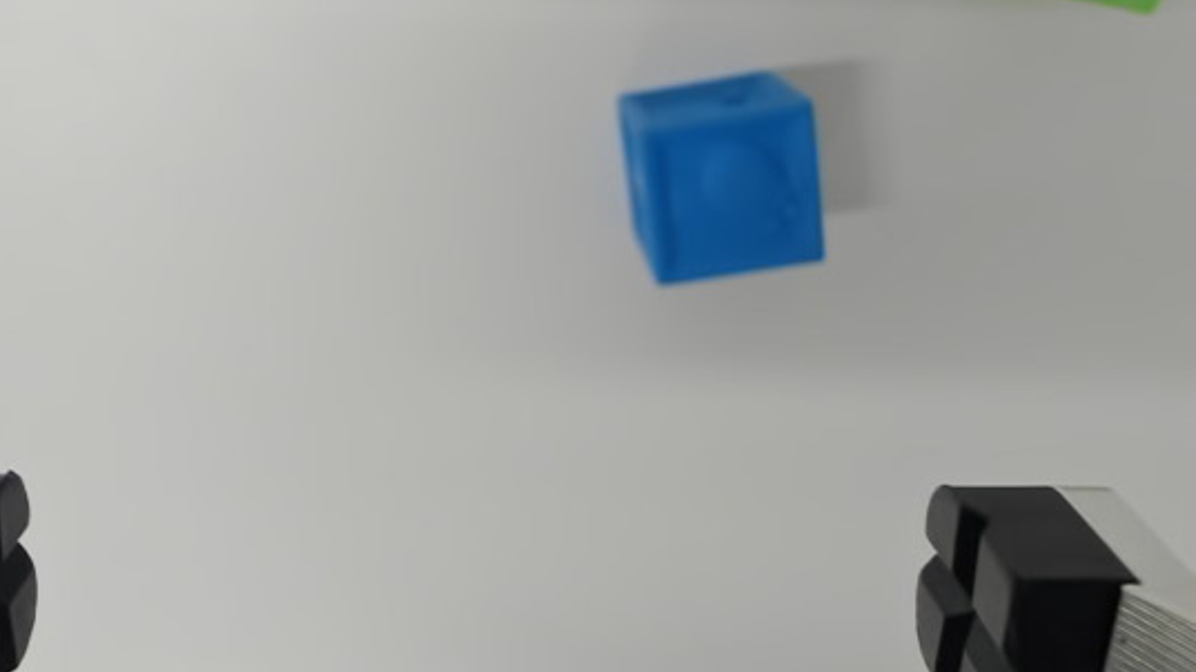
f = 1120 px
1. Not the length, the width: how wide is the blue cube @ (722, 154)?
0.059 meters
